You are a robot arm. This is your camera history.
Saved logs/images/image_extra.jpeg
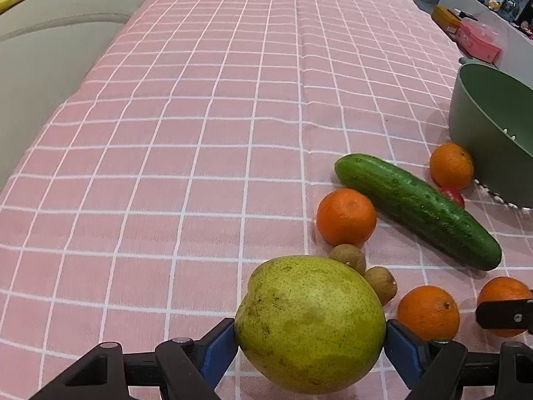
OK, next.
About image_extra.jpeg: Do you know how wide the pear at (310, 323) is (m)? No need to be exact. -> ~0.06 m
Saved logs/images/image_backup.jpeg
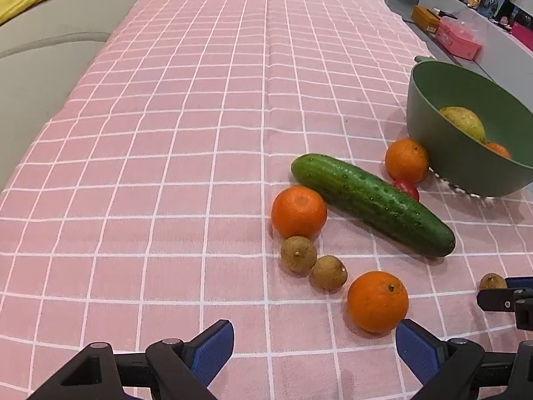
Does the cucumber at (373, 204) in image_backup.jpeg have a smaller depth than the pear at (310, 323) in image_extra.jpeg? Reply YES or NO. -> NO
